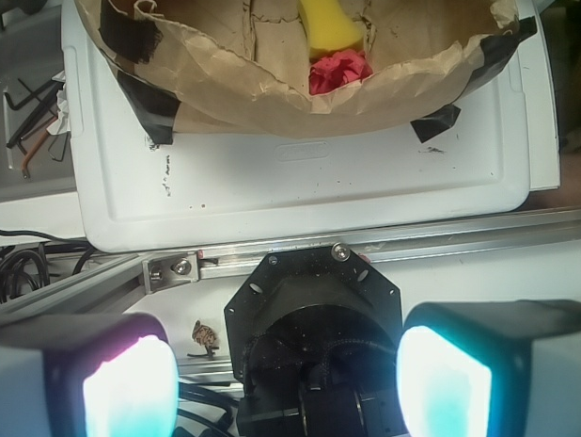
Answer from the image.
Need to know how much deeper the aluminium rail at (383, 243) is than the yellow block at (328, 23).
Roughly 4.8 cm.

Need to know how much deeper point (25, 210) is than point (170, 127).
Roughly 5.7 cm.

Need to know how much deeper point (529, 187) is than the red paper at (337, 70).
Roughly 6.2 cm.

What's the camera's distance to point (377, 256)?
Roughly 29.2 cm.

